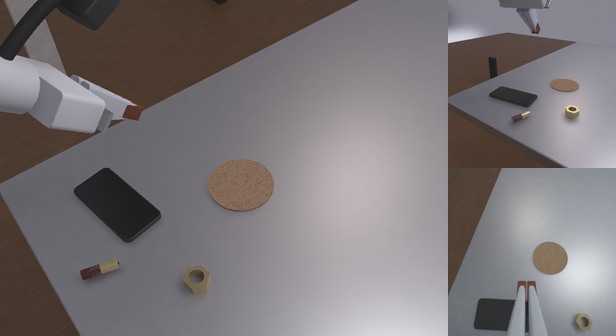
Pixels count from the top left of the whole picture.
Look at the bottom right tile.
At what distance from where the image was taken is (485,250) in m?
0.369

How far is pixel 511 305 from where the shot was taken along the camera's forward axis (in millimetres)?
303

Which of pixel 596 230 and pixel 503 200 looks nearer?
pixel 596 230

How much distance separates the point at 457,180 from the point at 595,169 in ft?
5.926

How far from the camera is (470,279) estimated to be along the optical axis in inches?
13.12

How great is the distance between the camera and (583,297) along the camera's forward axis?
0.324 metres

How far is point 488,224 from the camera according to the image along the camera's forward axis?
40.8 cm

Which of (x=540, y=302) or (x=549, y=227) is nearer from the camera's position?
(x=540, y=302)

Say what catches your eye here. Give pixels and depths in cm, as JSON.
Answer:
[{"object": "phone", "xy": [495, 314], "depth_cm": 29.4}, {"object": "coaster", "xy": [550, 258], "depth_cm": 36.1}, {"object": "nut", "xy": [587, 321], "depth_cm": 29.3}]

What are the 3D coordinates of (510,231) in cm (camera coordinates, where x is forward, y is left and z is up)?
(39.9, 7.0, 6.8)

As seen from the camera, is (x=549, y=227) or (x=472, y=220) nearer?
(x=549, y=227)

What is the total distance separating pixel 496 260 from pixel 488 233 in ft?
0.328

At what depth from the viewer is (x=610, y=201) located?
459 millimetres

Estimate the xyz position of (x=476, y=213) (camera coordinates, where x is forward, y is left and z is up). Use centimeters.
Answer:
(141.6, 65.7, 45.0)

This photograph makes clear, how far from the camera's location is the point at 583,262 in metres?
0.363

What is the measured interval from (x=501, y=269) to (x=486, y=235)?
0.126 m

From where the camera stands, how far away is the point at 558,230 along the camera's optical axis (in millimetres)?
404

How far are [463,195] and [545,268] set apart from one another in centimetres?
168.6
